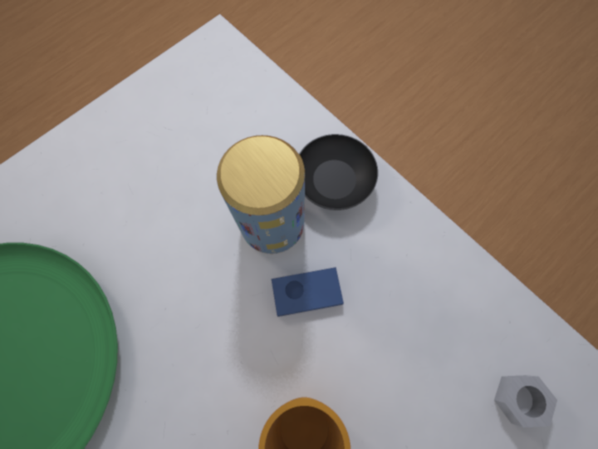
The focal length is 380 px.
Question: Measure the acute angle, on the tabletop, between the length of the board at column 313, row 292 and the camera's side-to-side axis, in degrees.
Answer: 10

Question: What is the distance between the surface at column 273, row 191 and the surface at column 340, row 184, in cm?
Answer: 15

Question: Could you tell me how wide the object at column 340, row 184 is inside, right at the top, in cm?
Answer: 8

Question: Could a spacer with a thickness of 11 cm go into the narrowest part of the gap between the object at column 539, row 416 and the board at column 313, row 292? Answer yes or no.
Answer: yes

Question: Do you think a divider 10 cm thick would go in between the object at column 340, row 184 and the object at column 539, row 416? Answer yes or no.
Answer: yes

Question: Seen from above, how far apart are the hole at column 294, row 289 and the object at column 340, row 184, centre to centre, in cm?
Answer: 13

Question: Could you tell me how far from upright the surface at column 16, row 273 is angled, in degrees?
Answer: 82

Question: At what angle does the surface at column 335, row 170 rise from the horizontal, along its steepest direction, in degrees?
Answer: 0

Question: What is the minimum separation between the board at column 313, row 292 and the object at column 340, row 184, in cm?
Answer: 6

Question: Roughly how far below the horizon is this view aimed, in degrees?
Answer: 71

